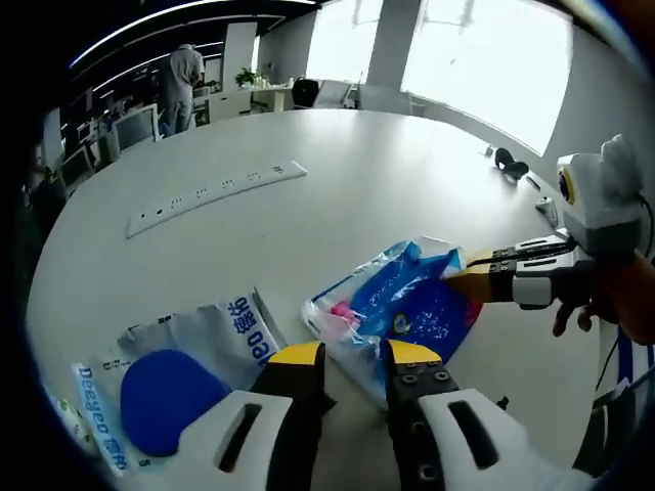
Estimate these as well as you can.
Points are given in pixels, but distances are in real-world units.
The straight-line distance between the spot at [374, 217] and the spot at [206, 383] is 0.240 m.
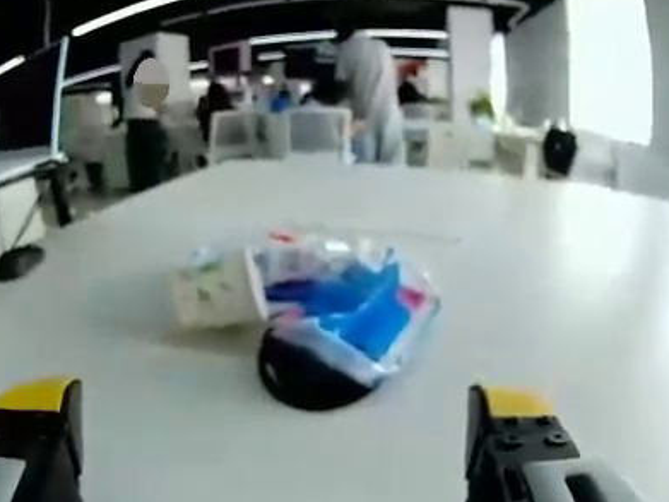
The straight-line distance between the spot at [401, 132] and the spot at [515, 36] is 4.081 m.
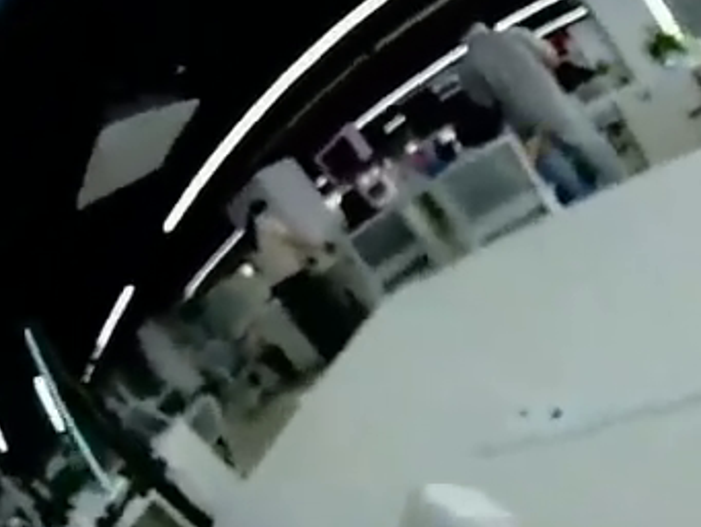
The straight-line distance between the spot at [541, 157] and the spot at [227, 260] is 4.297 m.
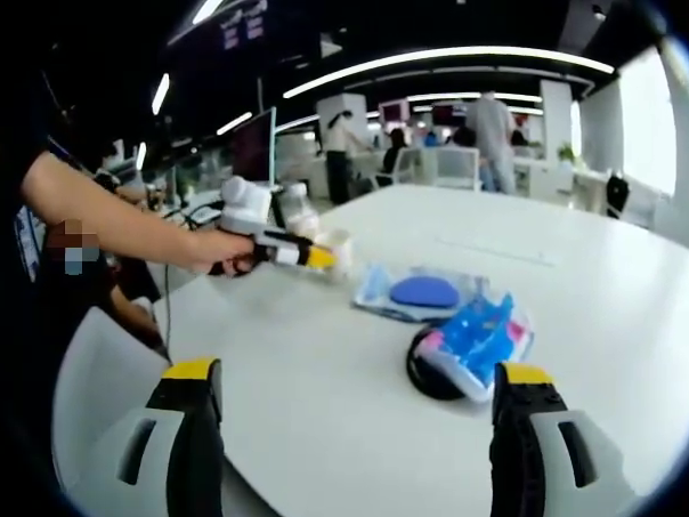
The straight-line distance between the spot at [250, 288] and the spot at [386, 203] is 0.608 m.
